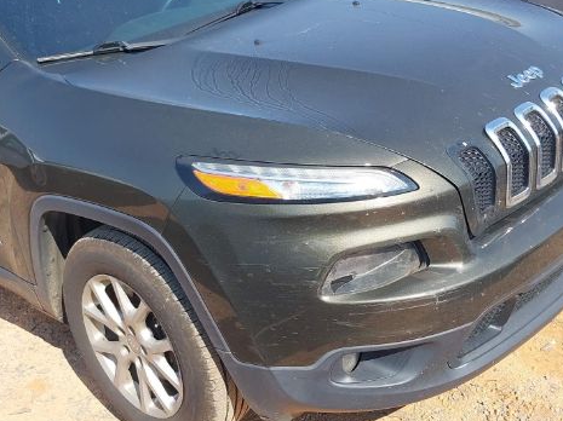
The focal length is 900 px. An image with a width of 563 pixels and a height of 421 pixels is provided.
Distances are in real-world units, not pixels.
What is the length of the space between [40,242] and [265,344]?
106 centimetres

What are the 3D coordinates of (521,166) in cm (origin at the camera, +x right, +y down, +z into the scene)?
(71, -13, 275)

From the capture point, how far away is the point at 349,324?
8.42 feet

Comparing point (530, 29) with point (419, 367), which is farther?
point (530, 29)

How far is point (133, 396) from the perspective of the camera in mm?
3256

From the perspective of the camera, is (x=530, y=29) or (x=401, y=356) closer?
(x=401, y=356)

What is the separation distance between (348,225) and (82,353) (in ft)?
4.50

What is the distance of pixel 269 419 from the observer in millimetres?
2859

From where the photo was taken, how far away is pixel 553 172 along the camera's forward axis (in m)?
2.90

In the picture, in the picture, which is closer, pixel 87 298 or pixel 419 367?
pixel 419 367

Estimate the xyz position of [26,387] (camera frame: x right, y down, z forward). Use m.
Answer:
(-1.09, 0.76, 3.81)

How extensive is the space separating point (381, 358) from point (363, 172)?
1.91ft

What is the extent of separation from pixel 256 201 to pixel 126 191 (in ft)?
1.55

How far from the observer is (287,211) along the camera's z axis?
98.8 inches

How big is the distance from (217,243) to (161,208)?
0.72 ft

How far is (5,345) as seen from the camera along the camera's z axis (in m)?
4.18

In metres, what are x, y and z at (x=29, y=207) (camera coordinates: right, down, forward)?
(-0.90, -0.01, 3.18)

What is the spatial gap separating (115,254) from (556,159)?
142 centimetres

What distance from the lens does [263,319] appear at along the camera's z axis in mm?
2615

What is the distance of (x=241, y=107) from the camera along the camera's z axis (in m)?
2.75

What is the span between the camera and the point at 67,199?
2985 mm
